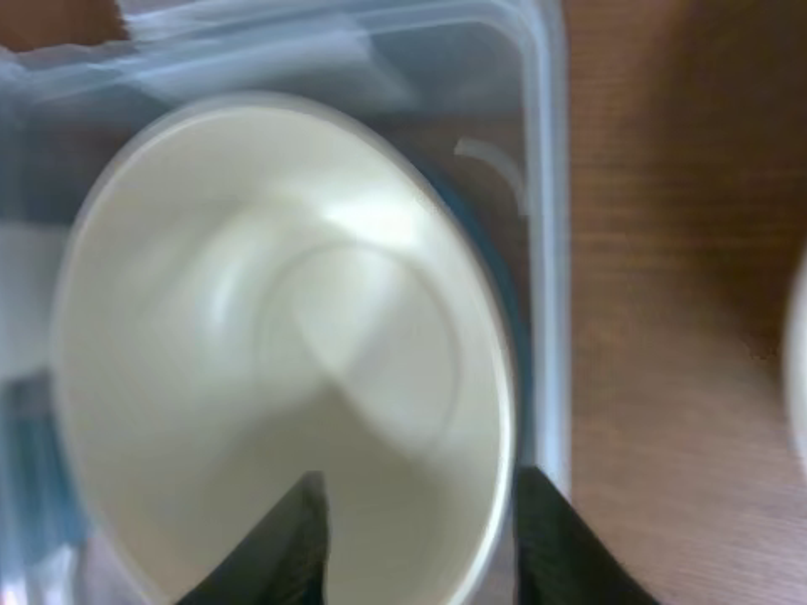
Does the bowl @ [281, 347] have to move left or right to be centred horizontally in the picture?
right
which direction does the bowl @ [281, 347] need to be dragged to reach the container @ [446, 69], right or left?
right
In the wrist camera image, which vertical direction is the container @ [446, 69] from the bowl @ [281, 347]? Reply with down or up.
up
